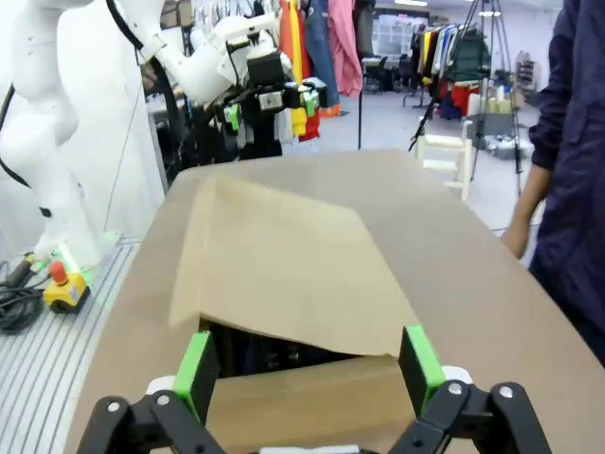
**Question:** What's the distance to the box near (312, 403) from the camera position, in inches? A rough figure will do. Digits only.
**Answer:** 9

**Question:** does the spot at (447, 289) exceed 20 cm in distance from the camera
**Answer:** Yes

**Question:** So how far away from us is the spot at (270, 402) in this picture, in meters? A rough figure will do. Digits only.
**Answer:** 0.22

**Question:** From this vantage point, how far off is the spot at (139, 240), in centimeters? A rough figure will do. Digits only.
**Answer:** 84

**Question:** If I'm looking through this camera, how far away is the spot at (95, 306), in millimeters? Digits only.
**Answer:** 624

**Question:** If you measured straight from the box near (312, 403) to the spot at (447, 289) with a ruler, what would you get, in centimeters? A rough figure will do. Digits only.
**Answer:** 26

